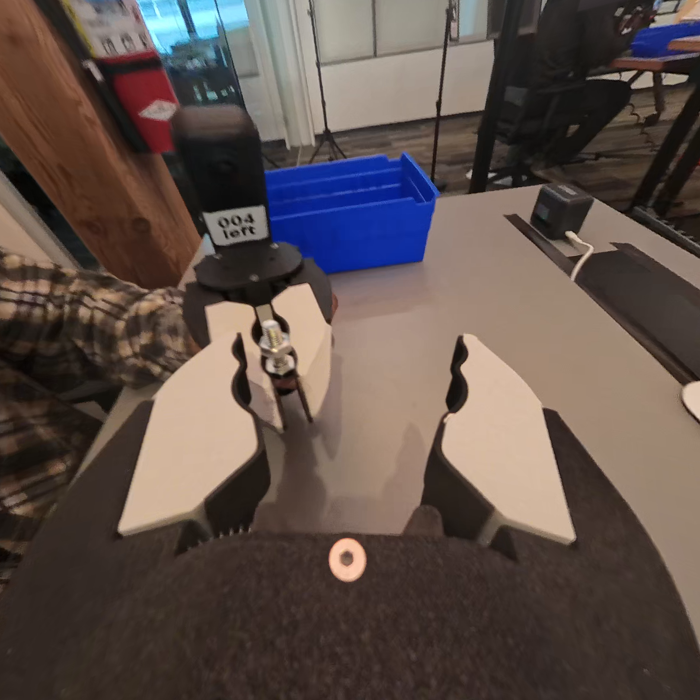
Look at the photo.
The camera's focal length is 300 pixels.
Q: Find out if the blue bin at x=348, y=219 is farther than 90 centimetres from the camera
Answer in JSON.
A: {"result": false}
Q: Find out if the dark mat at x=649, y=289 is farther than 70 centimetres from the camera
Answer in JSON.
A: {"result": false}
Q: Find out if the bolt at x=274, y=335 is farther than 20 centimetres from the camera
Answer in JSON.
A: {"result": false}
Q: Find out if the spot at pixel x=524, y=305 is farther than 28 centimetres from the camera
Answer in JSON.
A: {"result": true}
Q: Find out if the spot at pixel x=130, y=216 is farther than 50 centimetres from the camera
Answer in JSON.
A: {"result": true}
Q: Find out if the spot at pixel x=2, y=386 is farther than 10 centimetres from the camera
Answer in JSON.
A: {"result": true}
Q: How far back from the lens is the spot at pixel x=579, y=43 in centimetres? Roughly is fine. Answer in JSON.
A: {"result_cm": 165}
Q: Please compute the straight-line distance between the spot at pixel x=644, y=187 and the dark mat at x=649, y=289. Measure in centimetres. Roughly is fine. Answer in JSON.
A: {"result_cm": 235}
